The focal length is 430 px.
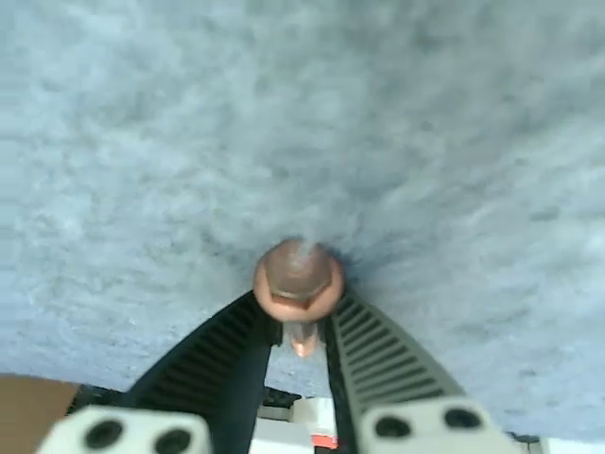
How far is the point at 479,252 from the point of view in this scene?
9.4 centimetres

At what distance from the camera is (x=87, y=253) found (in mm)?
120

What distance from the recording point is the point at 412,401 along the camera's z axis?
0.079 metres

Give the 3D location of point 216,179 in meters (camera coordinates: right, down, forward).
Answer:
(-0.017, -0.009, 0.084)

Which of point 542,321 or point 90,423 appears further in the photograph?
point 542,321

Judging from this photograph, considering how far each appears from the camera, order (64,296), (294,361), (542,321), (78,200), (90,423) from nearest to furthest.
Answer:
(90,423) → (78,200) → (542,321) → (64,296) → (294,361)

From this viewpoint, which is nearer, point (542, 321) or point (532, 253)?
point (532, 253)

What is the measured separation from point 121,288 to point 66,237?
0.030m

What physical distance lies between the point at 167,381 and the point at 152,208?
3.7 centimetres

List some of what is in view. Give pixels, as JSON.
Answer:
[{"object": "copper bolt", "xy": [298, 272]}]

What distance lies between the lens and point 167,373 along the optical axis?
0.288ft

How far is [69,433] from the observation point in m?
0.071

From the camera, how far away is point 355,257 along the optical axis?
4.05 inches

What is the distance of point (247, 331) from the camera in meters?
0.104

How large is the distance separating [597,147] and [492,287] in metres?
0.049

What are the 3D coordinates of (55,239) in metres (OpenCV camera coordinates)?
(-0.066, 0.004, 0.115)

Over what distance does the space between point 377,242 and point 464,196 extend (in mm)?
23

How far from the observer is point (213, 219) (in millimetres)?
97
